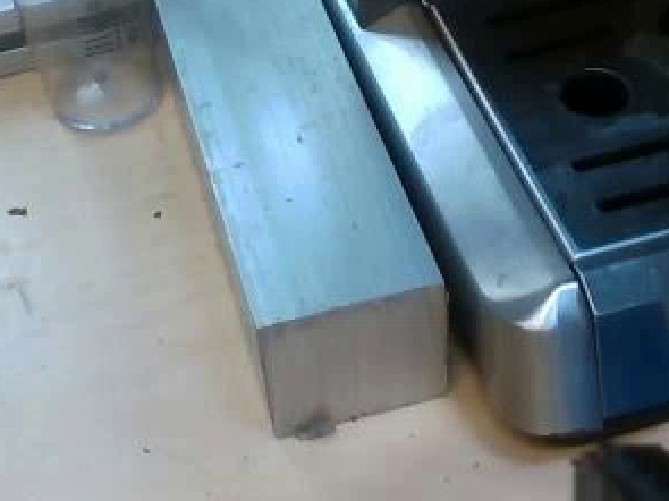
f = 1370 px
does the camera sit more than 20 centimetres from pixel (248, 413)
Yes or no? yes
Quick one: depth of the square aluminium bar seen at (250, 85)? 41.2 centimetres
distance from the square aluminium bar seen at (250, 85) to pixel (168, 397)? 9.7 centimetres
